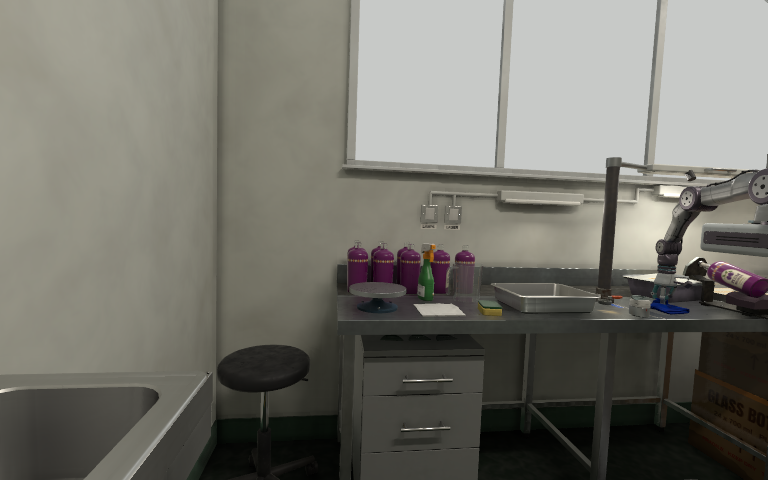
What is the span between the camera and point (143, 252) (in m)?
1.040

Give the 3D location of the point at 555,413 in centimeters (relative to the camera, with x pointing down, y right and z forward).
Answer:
(92.6, 91.6, 196.5)

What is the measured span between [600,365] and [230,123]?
180.6 centimetres

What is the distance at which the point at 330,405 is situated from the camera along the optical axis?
1.809 m

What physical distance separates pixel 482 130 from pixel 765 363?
156.6 centimetres

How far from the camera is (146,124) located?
3.405 feet

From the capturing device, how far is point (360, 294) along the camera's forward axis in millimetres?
1216

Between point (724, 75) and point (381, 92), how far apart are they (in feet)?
6.047

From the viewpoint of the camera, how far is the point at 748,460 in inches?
63.38

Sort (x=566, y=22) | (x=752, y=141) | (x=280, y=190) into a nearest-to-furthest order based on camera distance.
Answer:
(x=280, y=190) < (x=566, y=22) < (x=752, y=141)

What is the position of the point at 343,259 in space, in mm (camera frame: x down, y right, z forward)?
(94, -194, 1765)

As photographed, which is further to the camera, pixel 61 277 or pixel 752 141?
pixel 752 141

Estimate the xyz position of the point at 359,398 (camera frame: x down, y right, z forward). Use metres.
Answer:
(0.582, -0.090, 1.351)

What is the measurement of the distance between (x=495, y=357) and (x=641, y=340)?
83.8cm

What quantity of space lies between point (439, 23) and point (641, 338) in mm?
1954

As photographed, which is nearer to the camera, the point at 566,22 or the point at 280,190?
the point at 280,190

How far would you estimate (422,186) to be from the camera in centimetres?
179.0

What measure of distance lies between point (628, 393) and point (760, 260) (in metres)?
1.066

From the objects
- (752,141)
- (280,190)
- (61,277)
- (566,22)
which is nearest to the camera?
(61,277)

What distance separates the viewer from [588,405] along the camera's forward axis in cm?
199.3

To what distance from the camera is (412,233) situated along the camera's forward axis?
1.801m

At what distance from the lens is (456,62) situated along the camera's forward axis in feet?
5.783

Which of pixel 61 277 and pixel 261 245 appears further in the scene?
pixel 261 245
